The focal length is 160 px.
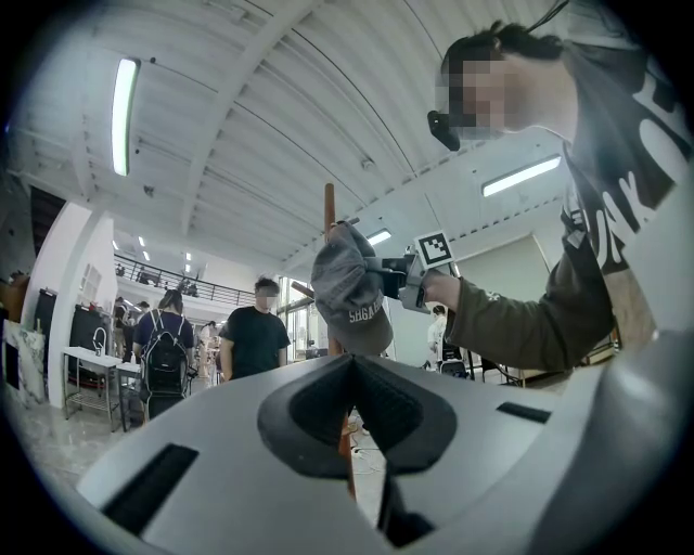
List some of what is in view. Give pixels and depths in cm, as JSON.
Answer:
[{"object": "pole", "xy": [329, 211], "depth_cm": 49.1}, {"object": "cap", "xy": [350, 292], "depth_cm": 27.4}]

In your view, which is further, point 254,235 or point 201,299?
point 201,299

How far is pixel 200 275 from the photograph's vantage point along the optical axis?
5.31 m

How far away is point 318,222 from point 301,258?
0.81 metres

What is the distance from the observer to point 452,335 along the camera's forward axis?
10.83 inches

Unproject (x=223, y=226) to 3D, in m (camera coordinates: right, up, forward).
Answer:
(-1.924, 0.771, 2.111)

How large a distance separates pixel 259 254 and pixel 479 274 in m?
4.39

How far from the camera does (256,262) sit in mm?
2890

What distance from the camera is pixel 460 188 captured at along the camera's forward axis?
5.973 feet

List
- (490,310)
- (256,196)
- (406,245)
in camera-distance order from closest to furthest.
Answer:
(490,310)
(256,196)
(406,245)

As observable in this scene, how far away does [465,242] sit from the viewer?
291.3 cm

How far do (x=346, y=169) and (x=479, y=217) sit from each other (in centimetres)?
249.8

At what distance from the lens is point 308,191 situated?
5.968 ft

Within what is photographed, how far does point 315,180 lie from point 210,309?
7.05m

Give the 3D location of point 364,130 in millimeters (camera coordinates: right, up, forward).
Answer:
(147, 1337, 1208)

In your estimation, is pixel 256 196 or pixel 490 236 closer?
pixel 256 196

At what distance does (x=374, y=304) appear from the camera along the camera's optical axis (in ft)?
0.96

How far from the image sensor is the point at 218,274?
557.7 cm
